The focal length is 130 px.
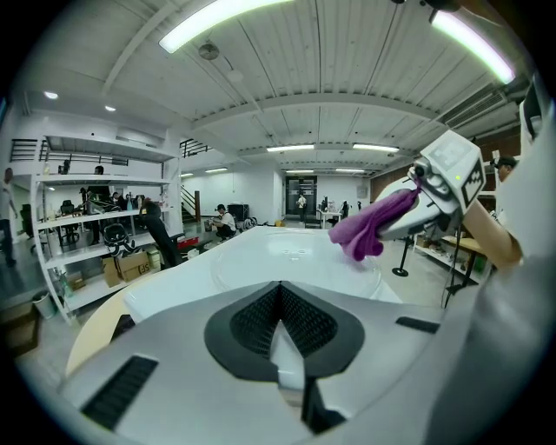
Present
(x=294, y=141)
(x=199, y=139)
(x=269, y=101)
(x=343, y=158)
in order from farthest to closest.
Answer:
(x=343, y=158) → (x=294, y=141) → (x=199, y=139) → (x=269, y=101)

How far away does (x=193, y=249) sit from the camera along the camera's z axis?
1291 millimetres

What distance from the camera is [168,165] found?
187.9cm

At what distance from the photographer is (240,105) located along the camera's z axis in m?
1.924

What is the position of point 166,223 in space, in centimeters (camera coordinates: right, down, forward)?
(-215.5, 10.7, 207.6)

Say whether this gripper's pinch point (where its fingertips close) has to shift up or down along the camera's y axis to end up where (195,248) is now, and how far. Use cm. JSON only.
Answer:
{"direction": "down", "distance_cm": 27.7}

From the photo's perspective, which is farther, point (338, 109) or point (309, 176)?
point (309, 176)

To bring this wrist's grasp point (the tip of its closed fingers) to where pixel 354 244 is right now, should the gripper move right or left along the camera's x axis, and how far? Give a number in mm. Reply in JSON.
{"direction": "right", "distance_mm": 97}

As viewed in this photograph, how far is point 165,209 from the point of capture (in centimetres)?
168.6

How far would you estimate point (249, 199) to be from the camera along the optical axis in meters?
5.010

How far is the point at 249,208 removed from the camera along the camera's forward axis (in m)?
5.093

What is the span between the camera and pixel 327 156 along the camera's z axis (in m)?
4.471

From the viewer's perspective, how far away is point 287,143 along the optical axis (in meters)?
3.777

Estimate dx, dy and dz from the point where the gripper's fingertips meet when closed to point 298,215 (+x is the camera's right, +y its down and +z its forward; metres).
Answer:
(0.820, -0.150, 5.301)

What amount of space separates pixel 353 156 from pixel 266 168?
3.243m

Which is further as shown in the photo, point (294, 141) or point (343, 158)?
point (343, 158)

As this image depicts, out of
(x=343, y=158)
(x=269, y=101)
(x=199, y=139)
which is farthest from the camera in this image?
(x=343, y=158)

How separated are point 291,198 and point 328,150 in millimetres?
2328

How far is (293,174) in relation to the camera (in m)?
5.096

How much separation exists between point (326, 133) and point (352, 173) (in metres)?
2.688

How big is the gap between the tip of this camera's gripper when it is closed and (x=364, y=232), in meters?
0.127

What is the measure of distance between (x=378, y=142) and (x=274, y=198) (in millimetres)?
3861

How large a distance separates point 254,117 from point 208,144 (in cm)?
146.9

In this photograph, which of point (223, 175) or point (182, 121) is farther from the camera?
point (223, 175)

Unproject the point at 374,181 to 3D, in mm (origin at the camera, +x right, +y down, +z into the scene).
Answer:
(4444, -1712, 5155)

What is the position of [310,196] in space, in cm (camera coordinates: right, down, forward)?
(129.8, -87.0, 519.4)

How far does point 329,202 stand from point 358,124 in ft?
9.566
